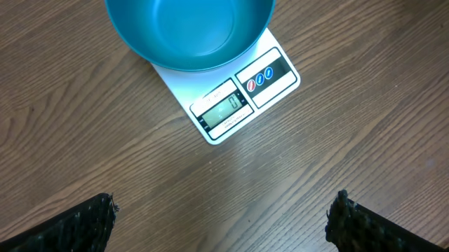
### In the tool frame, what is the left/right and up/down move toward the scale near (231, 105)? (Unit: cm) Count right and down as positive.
[0.9, 3.5]

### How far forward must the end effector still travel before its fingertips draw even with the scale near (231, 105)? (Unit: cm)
21.2

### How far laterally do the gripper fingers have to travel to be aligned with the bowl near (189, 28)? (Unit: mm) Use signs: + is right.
-46

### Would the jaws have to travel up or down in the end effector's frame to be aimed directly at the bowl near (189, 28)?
up

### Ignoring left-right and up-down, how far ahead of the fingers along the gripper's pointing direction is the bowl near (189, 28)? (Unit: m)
0.245

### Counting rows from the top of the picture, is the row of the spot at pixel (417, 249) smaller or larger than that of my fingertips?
larger

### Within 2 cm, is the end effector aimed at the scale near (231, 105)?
no

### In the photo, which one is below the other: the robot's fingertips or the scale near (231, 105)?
the robot's fingertips

